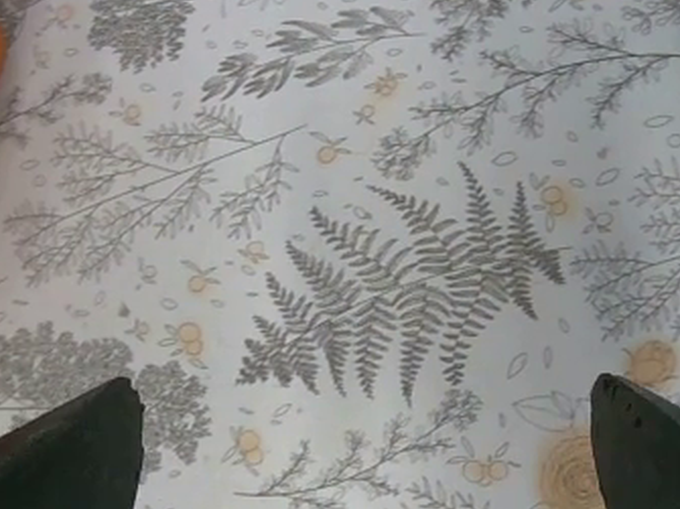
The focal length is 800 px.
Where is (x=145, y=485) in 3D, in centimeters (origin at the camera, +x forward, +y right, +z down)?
(38.1, -9.4, 11.2)

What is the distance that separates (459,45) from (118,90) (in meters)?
0.176

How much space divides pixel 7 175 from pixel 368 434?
0.237 meters

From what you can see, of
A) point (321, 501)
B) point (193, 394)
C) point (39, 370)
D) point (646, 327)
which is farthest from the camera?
point (39, 370)

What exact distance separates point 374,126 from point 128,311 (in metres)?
0.151

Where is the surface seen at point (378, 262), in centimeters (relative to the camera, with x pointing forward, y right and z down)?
(36.6, 1.8, 0.4)

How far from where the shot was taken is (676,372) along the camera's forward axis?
32.3cm

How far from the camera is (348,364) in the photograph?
36.2 centimetres

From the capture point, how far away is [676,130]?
13.31 inches

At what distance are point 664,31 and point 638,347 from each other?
13.9 cm

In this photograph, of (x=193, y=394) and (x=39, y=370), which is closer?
(x=193, y=394)

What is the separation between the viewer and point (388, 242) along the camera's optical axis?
366 mm

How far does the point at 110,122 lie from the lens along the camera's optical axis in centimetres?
41.6

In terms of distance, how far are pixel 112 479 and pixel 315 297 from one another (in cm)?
24.2

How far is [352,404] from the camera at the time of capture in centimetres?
35.9

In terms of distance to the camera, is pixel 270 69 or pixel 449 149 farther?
pixel 270 69

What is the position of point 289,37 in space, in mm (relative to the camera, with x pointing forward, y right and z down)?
(396, -24, -106)

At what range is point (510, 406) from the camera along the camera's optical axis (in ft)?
1.114

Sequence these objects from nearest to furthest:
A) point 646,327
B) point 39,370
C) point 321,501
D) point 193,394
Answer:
point 646,327, point 321,501, point 193,394, point 39,370

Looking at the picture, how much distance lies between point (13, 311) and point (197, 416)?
0.386ft

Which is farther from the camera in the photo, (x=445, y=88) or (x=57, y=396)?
(x=57, y=396)

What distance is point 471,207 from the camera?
0.358 m

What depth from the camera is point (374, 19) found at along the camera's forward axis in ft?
1.262
